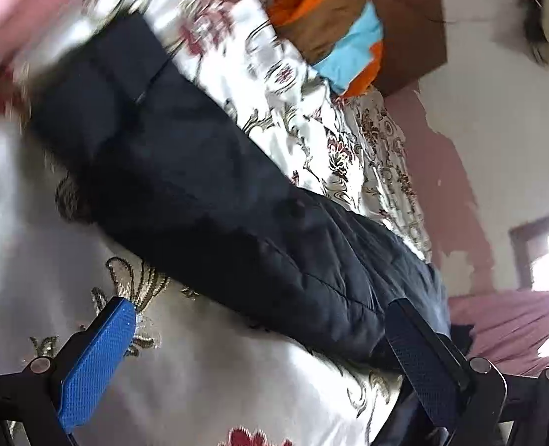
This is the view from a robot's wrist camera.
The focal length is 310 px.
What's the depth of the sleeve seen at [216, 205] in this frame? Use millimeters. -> 145 millimeters
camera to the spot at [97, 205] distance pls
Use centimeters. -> 11.5 centimeters
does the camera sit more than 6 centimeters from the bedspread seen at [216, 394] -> yep
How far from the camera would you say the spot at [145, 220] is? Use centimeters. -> 12.4 centimeters
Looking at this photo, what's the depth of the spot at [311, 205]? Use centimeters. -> 21.3 centimeters
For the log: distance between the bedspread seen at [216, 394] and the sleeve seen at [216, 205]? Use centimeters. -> 8.7 centimeters
